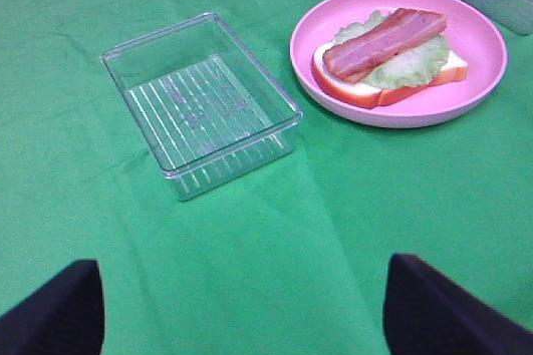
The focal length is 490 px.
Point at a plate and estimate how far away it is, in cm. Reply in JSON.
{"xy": [475, 38], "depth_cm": 52.2}
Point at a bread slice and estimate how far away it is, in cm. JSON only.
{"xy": [362, 95], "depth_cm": 47.7}
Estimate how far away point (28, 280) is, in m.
0.41
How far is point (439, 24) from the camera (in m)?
0.51
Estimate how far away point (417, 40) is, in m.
0.50
